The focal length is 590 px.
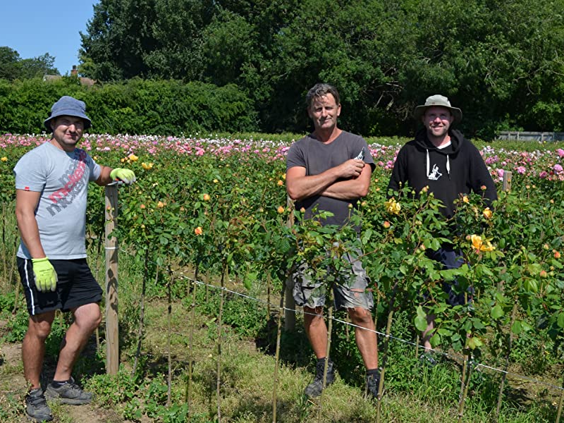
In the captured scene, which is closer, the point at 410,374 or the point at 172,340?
the point at 410,374

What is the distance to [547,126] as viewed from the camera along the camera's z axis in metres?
36.8

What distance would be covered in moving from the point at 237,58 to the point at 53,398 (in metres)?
31.7

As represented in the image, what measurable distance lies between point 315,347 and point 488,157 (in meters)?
5.04

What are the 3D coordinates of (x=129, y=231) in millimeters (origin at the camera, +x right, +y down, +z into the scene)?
(-857, 113, 3323)

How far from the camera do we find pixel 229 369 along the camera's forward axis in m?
3.82

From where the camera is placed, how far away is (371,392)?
325cm

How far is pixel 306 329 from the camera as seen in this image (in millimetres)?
3363

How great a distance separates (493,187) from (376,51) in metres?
29.5

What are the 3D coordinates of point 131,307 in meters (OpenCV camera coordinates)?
(-1.22, 0.78, 4.81)

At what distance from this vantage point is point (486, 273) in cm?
216

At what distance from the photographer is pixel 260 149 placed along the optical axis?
821cm

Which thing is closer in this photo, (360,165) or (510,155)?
(360,165)

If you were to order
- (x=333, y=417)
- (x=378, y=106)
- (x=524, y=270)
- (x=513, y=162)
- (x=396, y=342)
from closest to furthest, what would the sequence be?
(x=524, y=270) → (x=333, y=417) → (x=396, y=342) → (x=513, y=162) → (x=378, y=106)

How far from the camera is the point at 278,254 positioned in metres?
2.66

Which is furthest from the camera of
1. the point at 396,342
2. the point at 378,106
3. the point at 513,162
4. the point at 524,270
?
the point at 378,106

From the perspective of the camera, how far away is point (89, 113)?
23.4 metres

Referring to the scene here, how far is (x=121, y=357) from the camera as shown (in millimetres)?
3999

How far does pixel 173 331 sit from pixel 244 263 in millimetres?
2042

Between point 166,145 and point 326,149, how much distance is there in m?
5.88

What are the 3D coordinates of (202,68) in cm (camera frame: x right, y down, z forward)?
(-548, -988, 4078)

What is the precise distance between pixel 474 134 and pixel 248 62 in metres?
13.2

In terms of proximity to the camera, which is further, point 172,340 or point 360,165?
point 172,340
